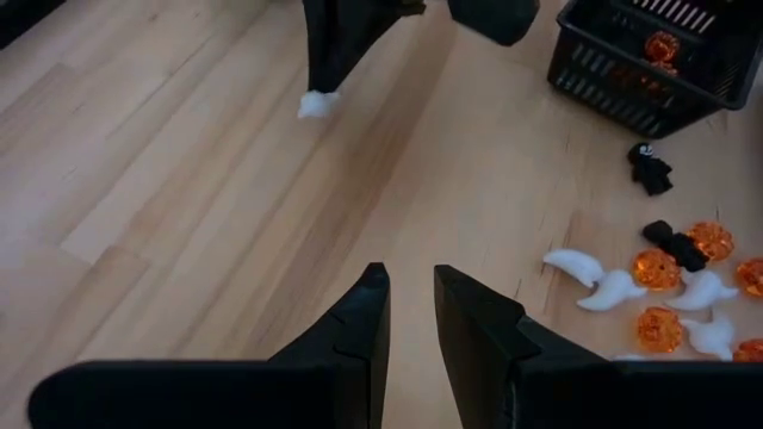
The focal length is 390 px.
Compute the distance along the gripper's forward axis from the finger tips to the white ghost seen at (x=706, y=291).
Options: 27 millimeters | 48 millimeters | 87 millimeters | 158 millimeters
87 millimeters
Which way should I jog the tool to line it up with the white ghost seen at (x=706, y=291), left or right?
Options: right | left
right
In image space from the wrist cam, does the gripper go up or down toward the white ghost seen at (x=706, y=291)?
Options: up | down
down
